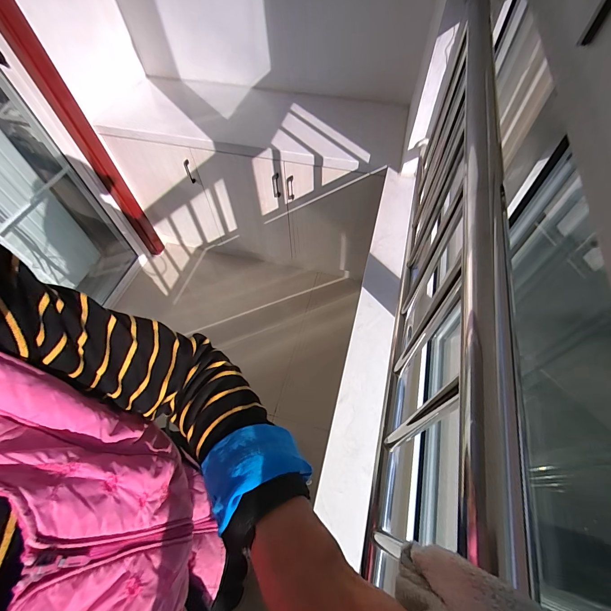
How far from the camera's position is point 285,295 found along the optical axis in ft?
5.451

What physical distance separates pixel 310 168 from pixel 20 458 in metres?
1.184

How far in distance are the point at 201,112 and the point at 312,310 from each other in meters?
1.027

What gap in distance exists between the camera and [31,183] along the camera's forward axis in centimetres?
129.1

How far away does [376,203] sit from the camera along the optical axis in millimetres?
1213

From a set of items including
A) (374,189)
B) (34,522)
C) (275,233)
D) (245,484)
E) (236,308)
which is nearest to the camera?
(34,522)

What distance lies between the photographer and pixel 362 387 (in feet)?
2.263

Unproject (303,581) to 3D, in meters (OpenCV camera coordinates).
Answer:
(-0.001, 0.161, 0.183)

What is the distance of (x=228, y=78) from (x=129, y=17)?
0.443 metres

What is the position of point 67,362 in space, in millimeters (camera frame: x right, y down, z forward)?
(-170, 41, 223)

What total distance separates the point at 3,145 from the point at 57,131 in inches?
8.46

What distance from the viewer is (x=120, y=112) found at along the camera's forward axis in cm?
126.4

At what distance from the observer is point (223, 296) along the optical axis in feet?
5.872

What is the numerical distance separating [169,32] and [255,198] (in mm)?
861

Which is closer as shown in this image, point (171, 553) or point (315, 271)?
point (171, 553)

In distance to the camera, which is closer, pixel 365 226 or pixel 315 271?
pixel 365 226

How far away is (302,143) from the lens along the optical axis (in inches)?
46.77

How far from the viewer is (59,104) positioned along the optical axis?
1.172m

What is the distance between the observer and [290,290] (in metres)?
1.663

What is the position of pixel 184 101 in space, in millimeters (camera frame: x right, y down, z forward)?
(-553, -932, 1430)

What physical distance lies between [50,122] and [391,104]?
1344 mm

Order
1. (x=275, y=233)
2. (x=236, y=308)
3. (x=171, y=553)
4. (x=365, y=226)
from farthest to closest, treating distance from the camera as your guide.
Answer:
(x=236, y=308)
(x=275, y=233)
(x=365, y=226)
(x=171, y=553)

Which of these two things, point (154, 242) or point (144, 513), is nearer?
point (144, 513)
